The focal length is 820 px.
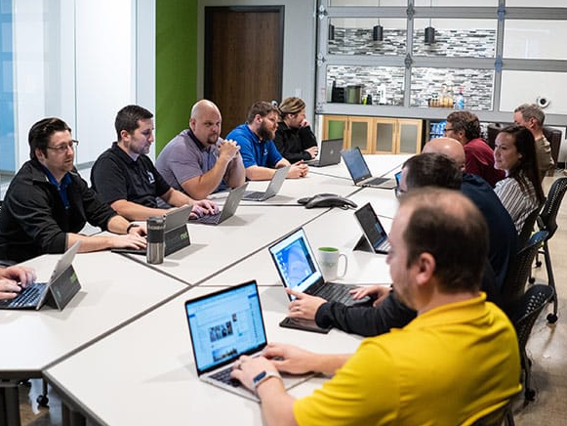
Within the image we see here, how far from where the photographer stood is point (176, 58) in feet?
29.3

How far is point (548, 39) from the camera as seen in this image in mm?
8826

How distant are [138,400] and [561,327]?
12.2 feet

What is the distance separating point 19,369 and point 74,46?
5.58 meters

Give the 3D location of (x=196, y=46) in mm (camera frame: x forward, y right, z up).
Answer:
(9431, -1006, 1929)

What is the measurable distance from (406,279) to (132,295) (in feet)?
4.57

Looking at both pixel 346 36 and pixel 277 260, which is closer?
pixel 277 260

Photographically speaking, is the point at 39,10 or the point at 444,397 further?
the point at 39,10

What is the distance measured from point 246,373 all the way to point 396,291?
497mm

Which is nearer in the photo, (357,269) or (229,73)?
(357,269)

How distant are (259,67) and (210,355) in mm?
7583

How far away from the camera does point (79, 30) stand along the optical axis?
24.2 ft

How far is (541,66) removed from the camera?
8.79 meters

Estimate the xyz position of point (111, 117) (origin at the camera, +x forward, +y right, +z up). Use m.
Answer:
(8.18, -1.74, 0.96)

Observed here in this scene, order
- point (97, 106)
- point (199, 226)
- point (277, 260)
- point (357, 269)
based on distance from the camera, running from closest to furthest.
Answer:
point (277, 260)
point (357, 269)
point (199, 226)
point (97, 106)

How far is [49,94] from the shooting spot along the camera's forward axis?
7.00 m

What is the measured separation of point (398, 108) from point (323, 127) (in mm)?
906

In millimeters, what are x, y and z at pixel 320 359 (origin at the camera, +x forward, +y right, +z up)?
(2277, 101, -402)

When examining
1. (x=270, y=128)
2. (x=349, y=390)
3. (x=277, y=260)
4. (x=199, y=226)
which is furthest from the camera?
(x=270, y=128)

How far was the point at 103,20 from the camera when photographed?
7.82m

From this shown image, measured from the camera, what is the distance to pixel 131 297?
2.93 metres

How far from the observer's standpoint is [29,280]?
298 cm

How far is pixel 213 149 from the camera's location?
5247mm
